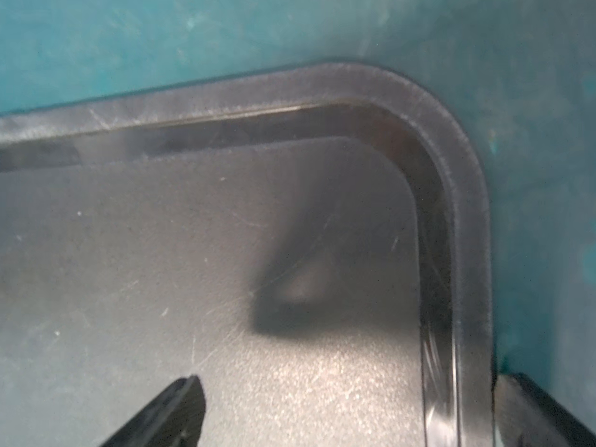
1. Can you tell how much farther the camera is from point column 309, row 335 than from point column 499, row 121?
[1] 2 in [2] 1 in
2
2. Tell me the distance from the viewpoint to point column 516, row 414.
[1] 2 in [2] 3 in
2
3. which of point column 414, row 422 and point column 64, row 443 does the camera see from farther away
[1] point column 414, row 422 [2] point column 64, row 443
2
4. Distance of point column 33, row 405 from the lens?
[1] 6 in [2] 3 in
1
